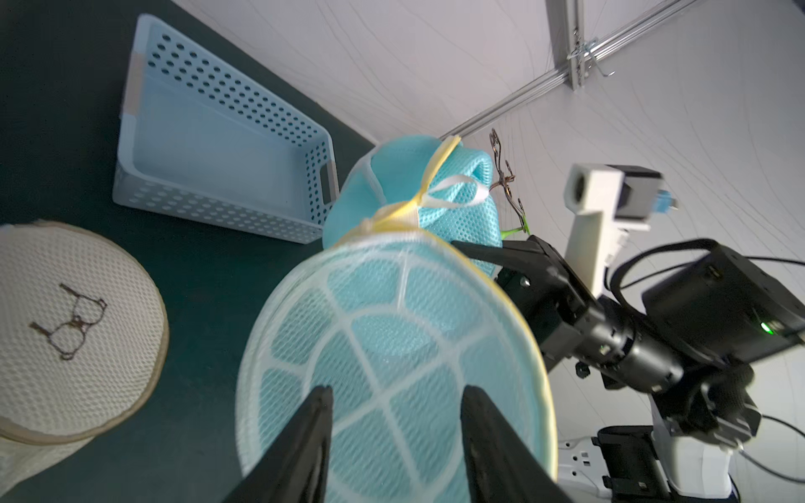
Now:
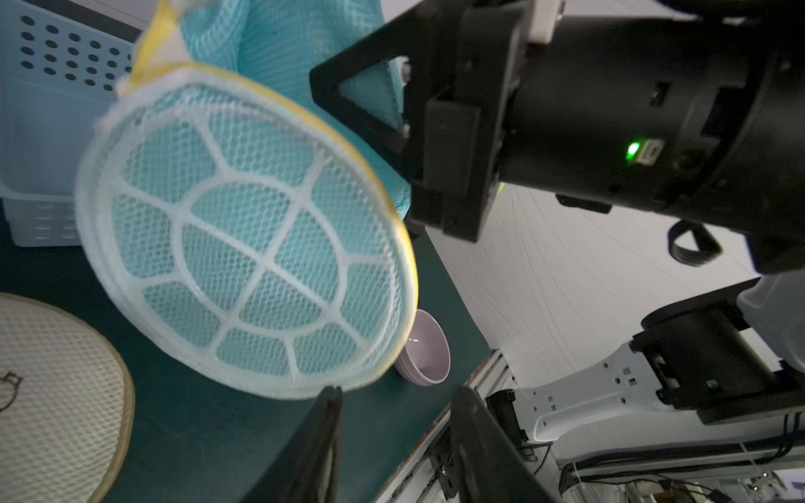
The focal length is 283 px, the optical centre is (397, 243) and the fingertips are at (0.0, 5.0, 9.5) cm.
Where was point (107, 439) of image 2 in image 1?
[147, 367]
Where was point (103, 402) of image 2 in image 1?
[148, 339]
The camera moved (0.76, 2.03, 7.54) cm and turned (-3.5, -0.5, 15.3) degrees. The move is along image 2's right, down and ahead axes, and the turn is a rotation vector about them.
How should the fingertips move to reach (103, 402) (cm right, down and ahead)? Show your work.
In image 1: (148, 339)
Lens distortion: small
With the camera's turn undone = (148, 339) rotated by (3.5, 0.5, -15.3) degrees = (189, 379)
Shift in x = 189 - 103 = 86 px
Pixels from centre = 189 - 397 = -208 px
Depth = (focal length × move right - pixels from centre × move ahead) / shift = (283 × 0.76 - (-208) × 7.54) / 86 = (215.08 - (-1568.32)) / 86 = 1783.4 / 86 = 20.7 cm
Right of the camera ≈ -21.6 cm
Down from the camera ≈ 11.0 cm
From the fingertips = (right, down, depth) - fingertips = (-21.6, 11.0, 20.7) - (0.0, 5.0, 9.5) = (-21.6, 6.0, 11.2) cm
Between the fingers? no
